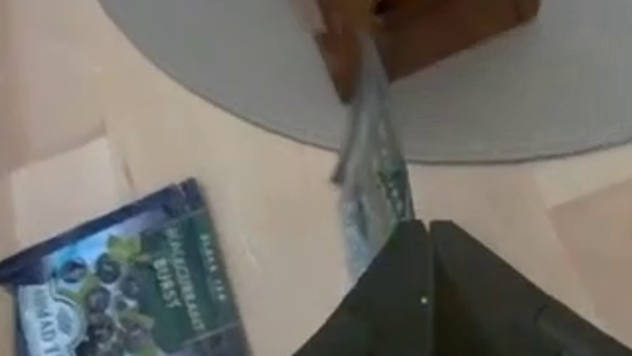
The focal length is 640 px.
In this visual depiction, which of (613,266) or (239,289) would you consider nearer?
(613,266)

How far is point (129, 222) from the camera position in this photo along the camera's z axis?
9.14 inches

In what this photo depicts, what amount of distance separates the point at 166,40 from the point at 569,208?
16.5 cm

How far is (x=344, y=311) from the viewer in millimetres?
74

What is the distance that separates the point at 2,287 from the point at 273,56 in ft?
0.405

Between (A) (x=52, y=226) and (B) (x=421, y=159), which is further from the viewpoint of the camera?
(A) (x=52, y=226)

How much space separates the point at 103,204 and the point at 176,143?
34 mm

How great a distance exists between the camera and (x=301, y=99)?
0.238 m

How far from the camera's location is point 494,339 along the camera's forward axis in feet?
0.221

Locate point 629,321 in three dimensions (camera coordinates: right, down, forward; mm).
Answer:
(96, 44, 192)

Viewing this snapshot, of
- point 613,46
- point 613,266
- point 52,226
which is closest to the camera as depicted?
point 613,266

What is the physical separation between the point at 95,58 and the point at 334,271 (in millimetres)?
132

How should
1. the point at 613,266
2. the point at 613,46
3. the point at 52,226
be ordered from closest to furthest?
the point at 613,266, the point at 613,46, the point at 52,226

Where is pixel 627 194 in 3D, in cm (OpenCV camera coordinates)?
(10.2, 0.6, 20.4)

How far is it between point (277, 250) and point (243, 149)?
0.132 ft

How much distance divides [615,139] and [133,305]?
0.171 metres

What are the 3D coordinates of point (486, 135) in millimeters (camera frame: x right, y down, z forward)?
(60, -15, 219)

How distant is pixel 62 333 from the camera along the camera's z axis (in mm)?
222

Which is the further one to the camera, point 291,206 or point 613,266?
point 291,206

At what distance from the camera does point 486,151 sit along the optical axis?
0.217 m

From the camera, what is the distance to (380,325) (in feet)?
0.229

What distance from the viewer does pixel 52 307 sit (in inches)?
8.85

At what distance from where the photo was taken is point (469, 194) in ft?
0.704
